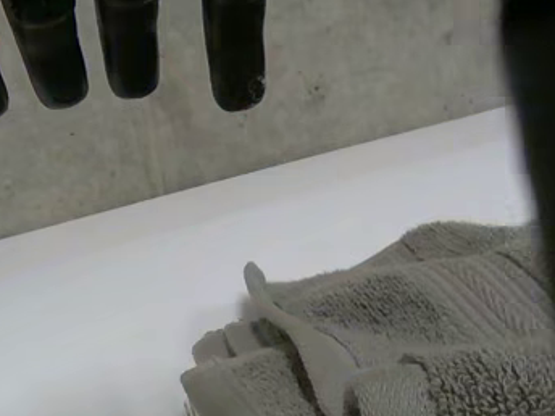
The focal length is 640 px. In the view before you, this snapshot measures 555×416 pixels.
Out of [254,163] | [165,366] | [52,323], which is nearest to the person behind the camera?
[165,366]

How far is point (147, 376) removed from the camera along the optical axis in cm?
31.6

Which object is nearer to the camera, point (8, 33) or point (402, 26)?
point (8, 33)

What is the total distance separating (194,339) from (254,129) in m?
0.440

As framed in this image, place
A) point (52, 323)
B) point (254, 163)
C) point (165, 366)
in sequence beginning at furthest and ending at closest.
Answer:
point (254, 163) → point (52, 323) → point (165, 366)

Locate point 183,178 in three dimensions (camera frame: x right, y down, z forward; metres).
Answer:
(-0.108, -0.033, 0.727)

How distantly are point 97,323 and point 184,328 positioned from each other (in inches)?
2.60

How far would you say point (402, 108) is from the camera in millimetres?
840

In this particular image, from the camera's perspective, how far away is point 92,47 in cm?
65.9

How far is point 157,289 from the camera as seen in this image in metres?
0.433

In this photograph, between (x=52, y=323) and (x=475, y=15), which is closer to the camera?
(x=52, y=323)

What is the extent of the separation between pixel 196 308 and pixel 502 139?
486 millimetres

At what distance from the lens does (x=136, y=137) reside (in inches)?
27.42

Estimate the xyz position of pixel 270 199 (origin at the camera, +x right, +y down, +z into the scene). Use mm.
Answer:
(-8, -8, 621)

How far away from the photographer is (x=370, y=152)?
0.765m

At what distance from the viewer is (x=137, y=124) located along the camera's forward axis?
69.5cm

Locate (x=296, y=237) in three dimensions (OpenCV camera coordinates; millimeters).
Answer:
(14, 24, 495)

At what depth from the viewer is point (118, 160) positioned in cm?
69.2

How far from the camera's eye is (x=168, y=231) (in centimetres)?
56.8

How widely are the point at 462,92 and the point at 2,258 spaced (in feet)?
2.030

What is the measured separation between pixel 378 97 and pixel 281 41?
150 millimetres

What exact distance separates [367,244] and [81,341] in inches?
8.16

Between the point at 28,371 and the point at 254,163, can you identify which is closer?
the point at 28,371
